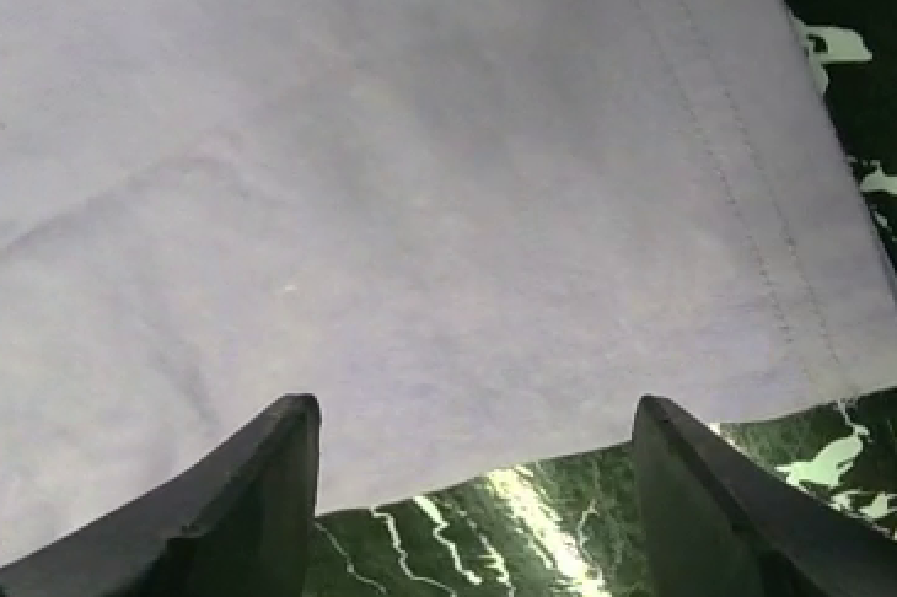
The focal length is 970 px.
How far to the left or right of where the gripper is pointing is the cloth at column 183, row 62 in cm?
left by 5.2

Determine the axial distance between the fingertips and the cloth. Report lengths in cm. Leave out the unit.
6.2

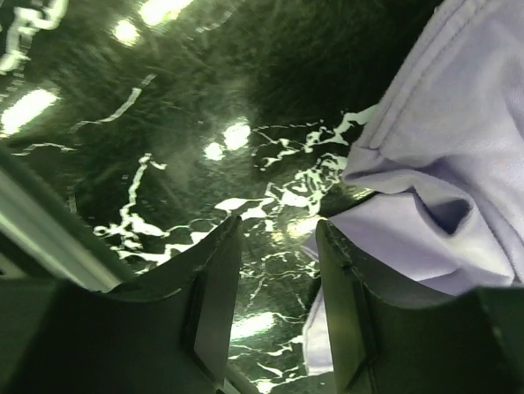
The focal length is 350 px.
How far to the left or right of where the gripper is pointing is the lavender cloth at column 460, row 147 in cm?
right by 7.2

Determine the axial distance between the fingertips and the lavender cloth. Report lengths in cm. Leave out the unit.
1.9

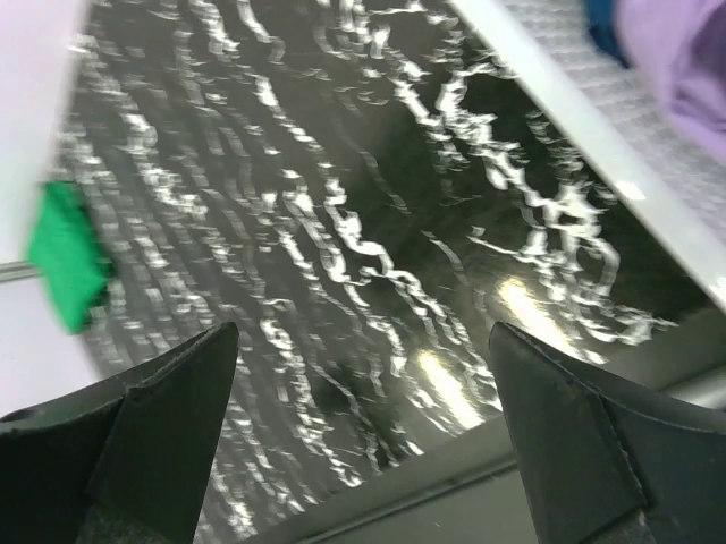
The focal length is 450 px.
How far to the left or right of where the gripper is pointing is the lavender cloth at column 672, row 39 in cm?
right by 12.6

Determine the axial distance between the fingertips and the lavender cloth. Report lengths in cm. Leave out the unit.
10.7

